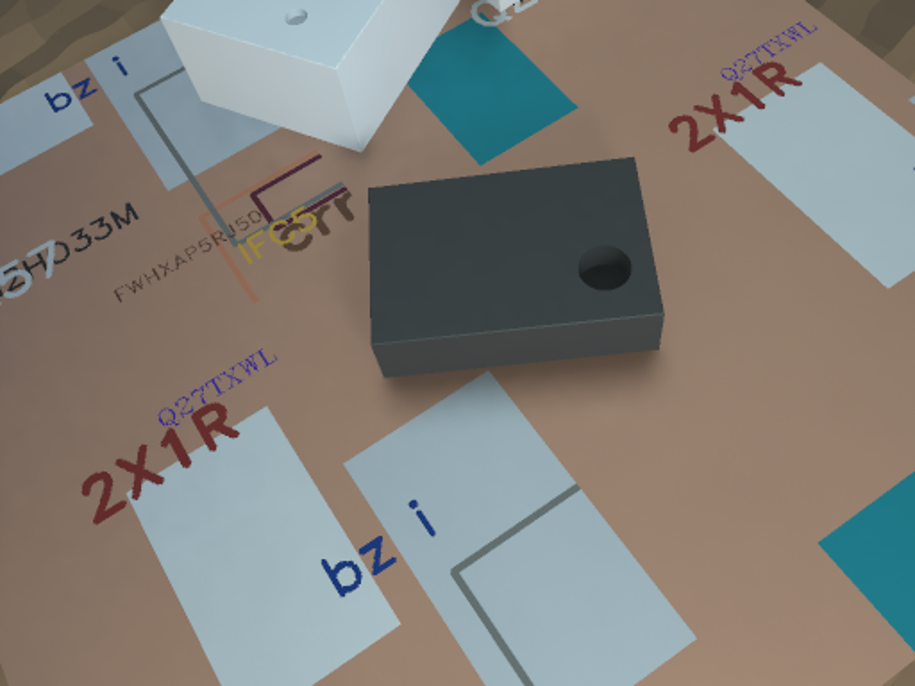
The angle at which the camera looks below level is 61 deg.
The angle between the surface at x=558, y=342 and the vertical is 0 deg.
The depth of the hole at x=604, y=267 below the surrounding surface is 1.4cm.
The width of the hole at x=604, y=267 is 2.0cm.
